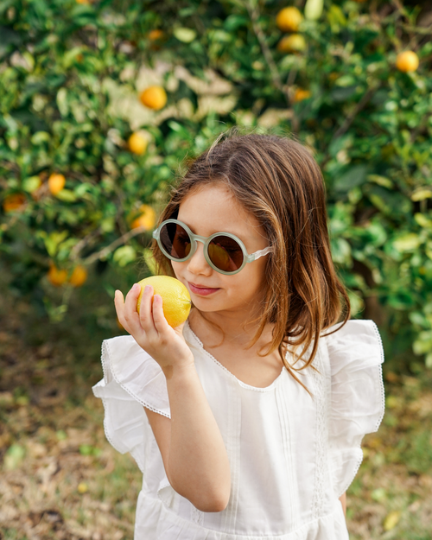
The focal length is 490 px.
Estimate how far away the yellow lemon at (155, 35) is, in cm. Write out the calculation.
Endpoints: (148, 34), (164, 34)
True span ≈ 7.2 cm
Span in pixels = 164 - 148 = 16 px
Depth = focal length * true span / span in pixels = 490 * 7.2 / 16 = 220.5 cm
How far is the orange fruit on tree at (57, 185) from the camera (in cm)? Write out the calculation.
Endpoints: (56, 172), (56, 195)
True span ≈ 8.7 cm
Span in pixels = 195 - 172 = 23 px
Depth = focal length * true span / span in pixels = 490 * 8.7 / 23 = 185.3 cm
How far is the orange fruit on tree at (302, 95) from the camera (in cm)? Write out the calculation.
Endpoints: (293, 95), (310, 95)
True span ≈ 7.9 cm
Span in pixels = 310 - 293 = 17 px
Depth = focal length * true span / span in pixels = 490 * 7.9 / 17 = 227.7 cm
